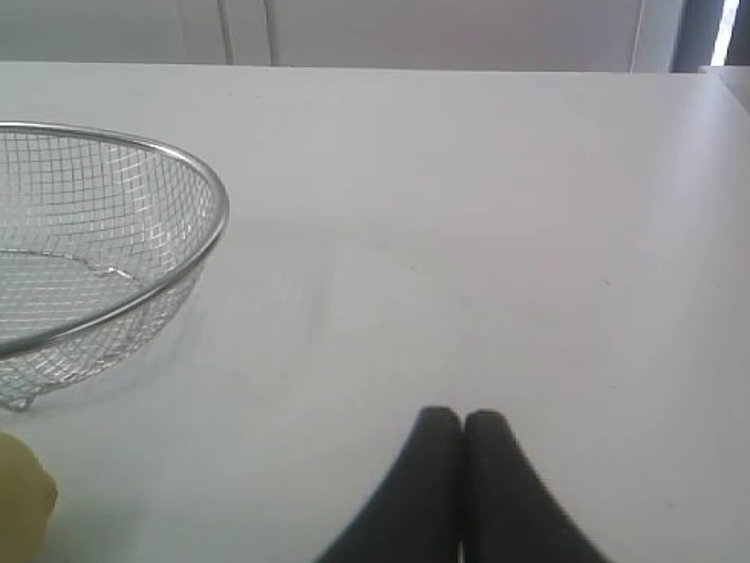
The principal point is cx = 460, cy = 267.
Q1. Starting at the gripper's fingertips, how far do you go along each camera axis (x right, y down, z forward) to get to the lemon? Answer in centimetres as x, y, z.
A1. -15.4, 4.7, 14.4

